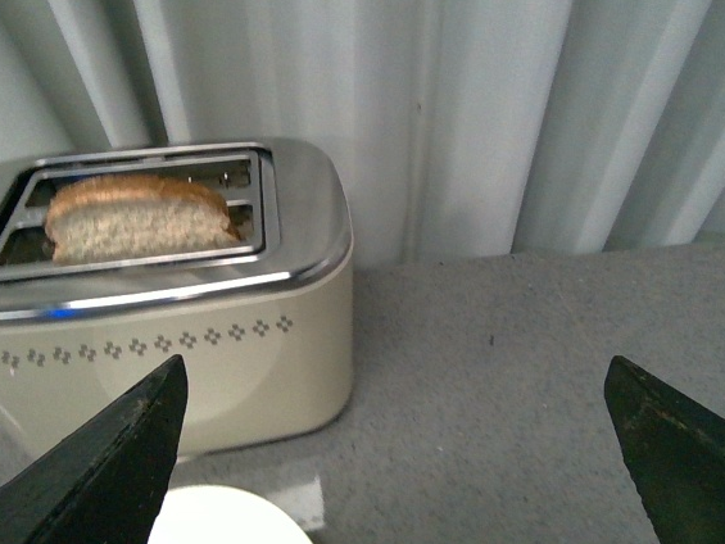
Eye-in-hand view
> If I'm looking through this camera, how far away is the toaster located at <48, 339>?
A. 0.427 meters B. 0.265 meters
B
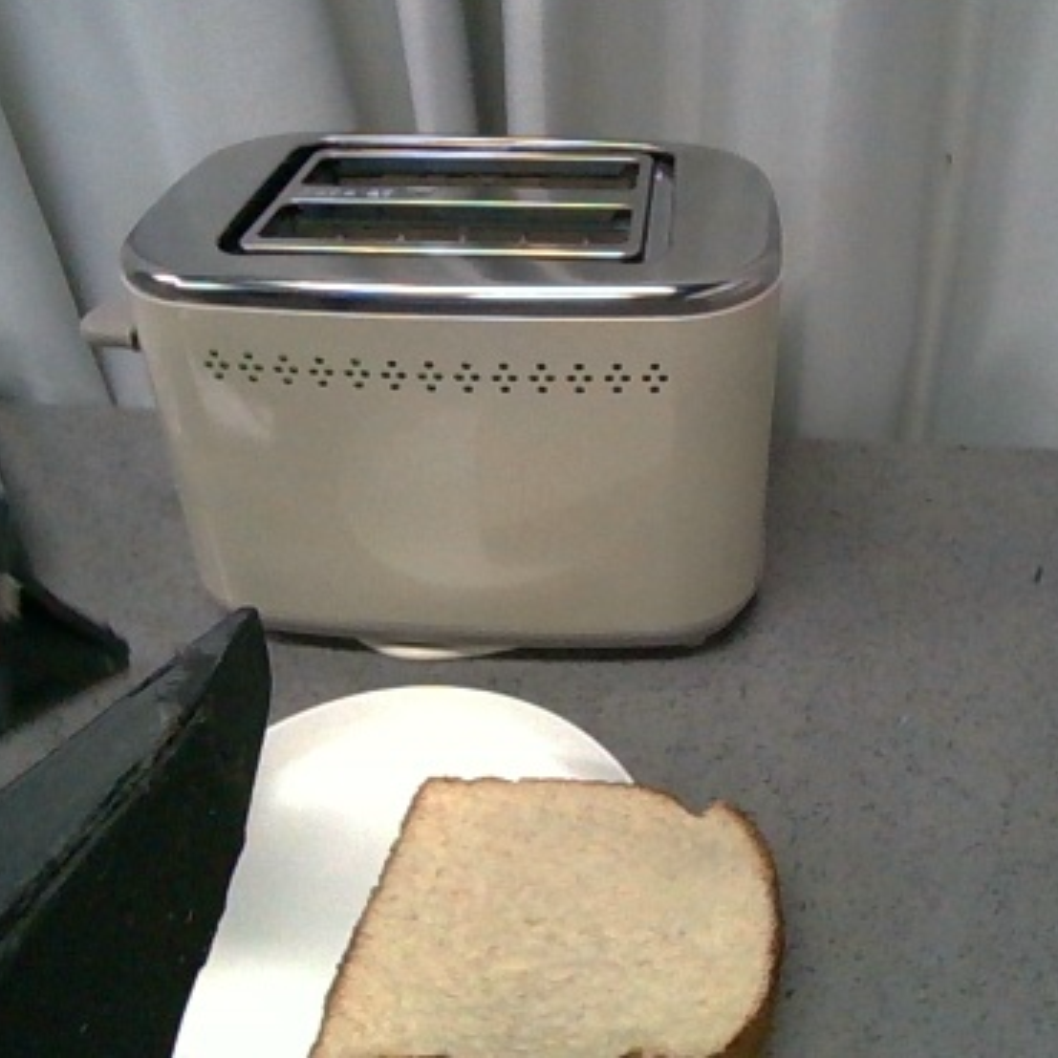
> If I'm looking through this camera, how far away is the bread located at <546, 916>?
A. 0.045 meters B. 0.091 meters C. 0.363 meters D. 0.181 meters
C
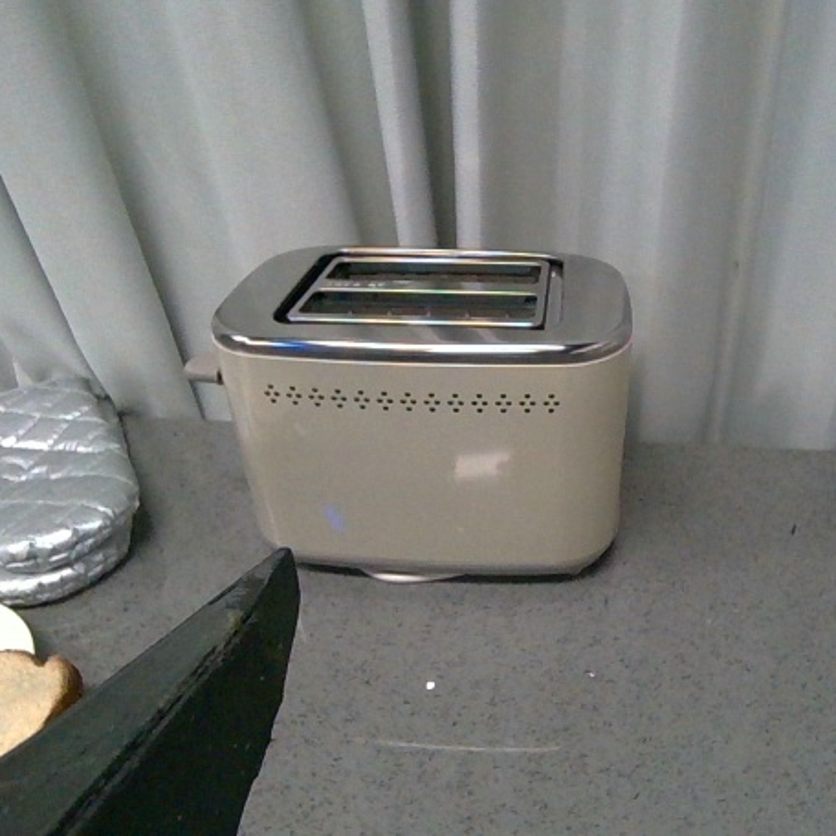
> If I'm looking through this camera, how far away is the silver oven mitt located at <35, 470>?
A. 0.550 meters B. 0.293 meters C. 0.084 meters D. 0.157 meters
A
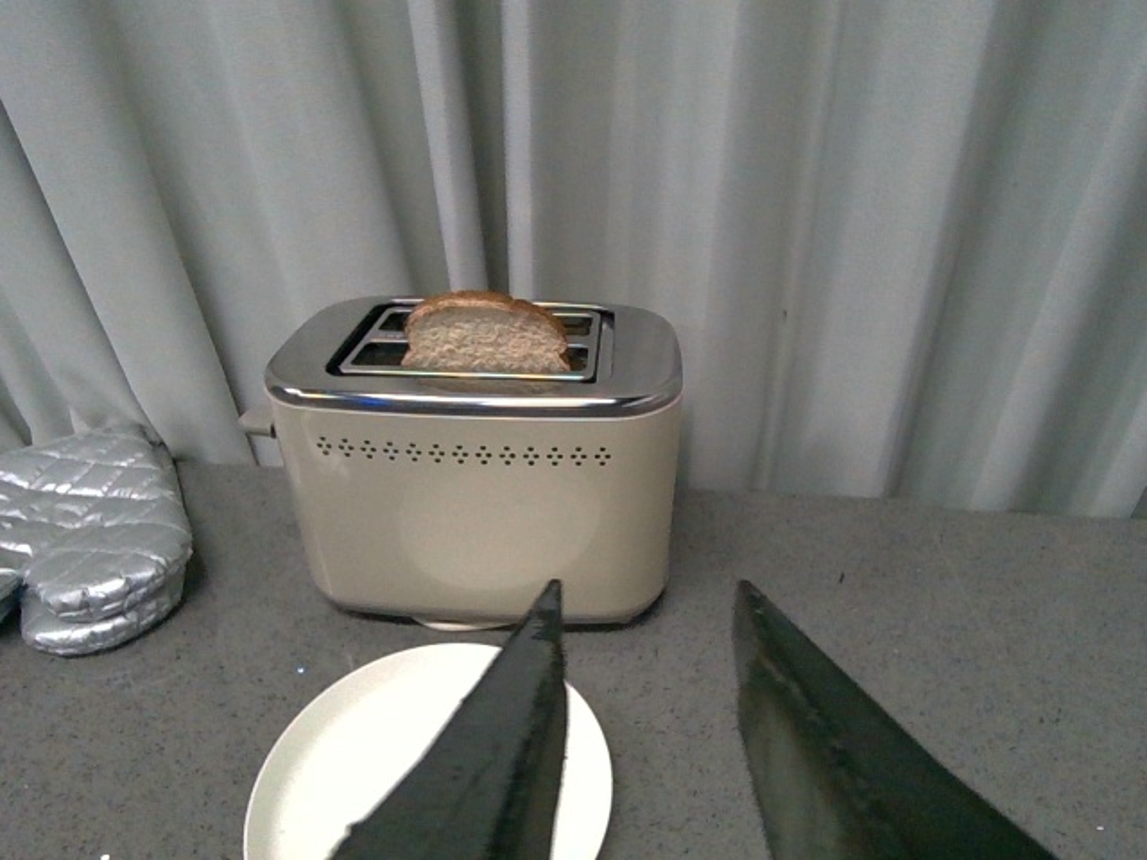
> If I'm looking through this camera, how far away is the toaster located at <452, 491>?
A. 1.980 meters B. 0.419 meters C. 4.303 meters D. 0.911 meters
B
